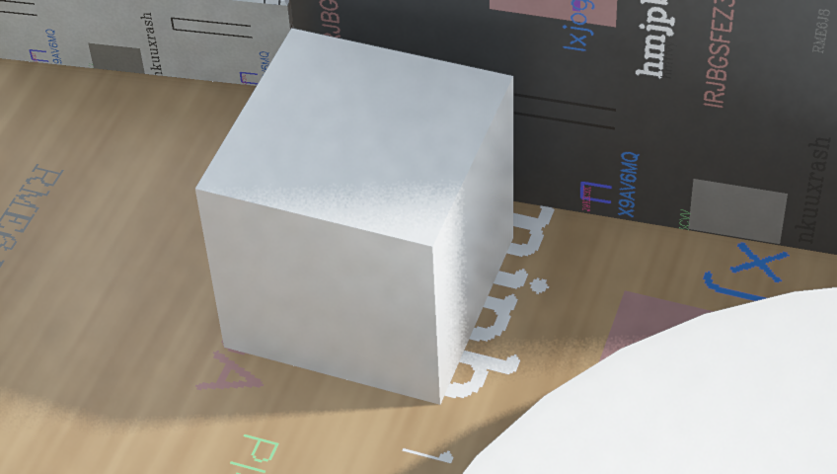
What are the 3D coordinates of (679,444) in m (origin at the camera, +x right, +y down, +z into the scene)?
(0.052, 0.041, 0.371)

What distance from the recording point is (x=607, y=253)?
425mm

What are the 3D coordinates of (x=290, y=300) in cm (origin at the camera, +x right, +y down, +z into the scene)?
(-2.7, 1.3, 39.0)

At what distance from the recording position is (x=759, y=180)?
16.14 inches

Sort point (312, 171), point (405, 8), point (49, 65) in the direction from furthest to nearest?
point (49, 65)
point (405, 8)
point (312, 171)

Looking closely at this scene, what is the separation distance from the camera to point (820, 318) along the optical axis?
15.05 inches

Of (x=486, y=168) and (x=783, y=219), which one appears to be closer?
(x=486, y=168)

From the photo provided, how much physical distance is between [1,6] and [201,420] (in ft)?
0.422

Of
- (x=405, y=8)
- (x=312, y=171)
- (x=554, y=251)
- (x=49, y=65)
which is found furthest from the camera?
(x=49, y=65)

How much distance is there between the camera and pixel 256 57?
0.458 m

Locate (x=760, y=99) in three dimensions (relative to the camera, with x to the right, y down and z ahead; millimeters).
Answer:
(72, -29, 393)

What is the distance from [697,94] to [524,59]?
0.037 metres

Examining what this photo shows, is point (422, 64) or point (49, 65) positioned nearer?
point (422, 64)

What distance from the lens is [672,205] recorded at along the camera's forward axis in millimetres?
423

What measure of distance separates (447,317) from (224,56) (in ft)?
0.361

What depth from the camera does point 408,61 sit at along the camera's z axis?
39.6 centimetres

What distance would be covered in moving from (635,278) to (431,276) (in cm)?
6.9

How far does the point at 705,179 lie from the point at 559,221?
0.121 ft

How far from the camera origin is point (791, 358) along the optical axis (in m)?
0.379

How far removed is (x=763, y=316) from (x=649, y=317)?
0.036m

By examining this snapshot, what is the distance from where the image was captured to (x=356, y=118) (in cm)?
38.5

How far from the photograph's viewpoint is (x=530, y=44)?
39.8 cm
